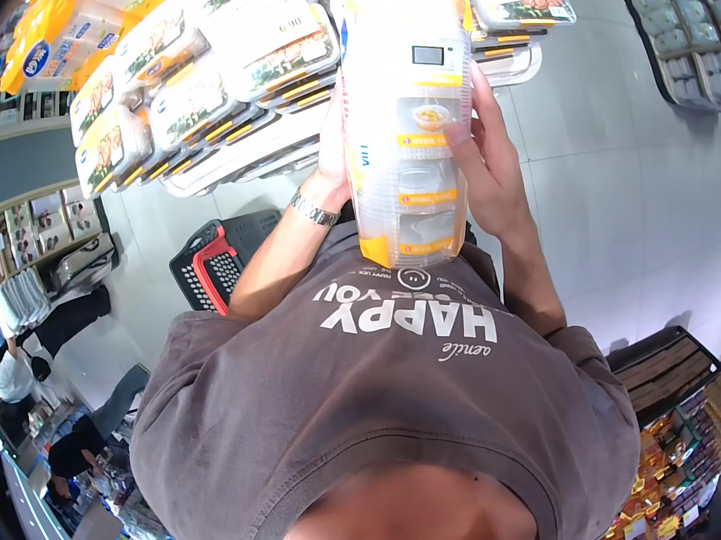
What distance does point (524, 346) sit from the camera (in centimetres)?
21.0

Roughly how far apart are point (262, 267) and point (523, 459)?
13.40 inches

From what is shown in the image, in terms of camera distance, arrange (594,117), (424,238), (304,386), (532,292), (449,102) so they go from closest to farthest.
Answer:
(304,386) < (449,102) < (424,238) < (532,292) < (594,117)

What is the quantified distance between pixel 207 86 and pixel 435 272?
0.46 metres

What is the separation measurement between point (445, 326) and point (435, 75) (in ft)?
0.65

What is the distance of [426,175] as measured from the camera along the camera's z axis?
232 millimetres

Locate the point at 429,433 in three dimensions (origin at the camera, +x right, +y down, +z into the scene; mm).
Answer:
(39, 96, 153)

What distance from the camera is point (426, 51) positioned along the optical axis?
0.17m

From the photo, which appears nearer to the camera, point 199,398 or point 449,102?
point 199,398

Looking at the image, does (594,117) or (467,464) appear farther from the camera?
(594,117)

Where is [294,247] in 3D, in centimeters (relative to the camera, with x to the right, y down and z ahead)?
(-7.9, -2.7, 35.3)

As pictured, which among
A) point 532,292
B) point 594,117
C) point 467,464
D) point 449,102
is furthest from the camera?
point 594,117

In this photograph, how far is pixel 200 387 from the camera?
191 mm

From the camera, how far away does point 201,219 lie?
1.70 m

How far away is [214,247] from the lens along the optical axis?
81.2 centimetres

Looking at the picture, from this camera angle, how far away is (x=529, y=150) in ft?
4.19

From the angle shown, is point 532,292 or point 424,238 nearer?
point 424,238

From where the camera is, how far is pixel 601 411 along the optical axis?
0.16m

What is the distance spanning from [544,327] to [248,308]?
0.39m

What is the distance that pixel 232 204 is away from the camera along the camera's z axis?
1619 millimetres

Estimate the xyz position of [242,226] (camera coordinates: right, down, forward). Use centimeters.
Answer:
(-46.3, -17.0, 109.9)

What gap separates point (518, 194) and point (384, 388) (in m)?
0.20

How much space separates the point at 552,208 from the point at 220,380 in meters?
1.68
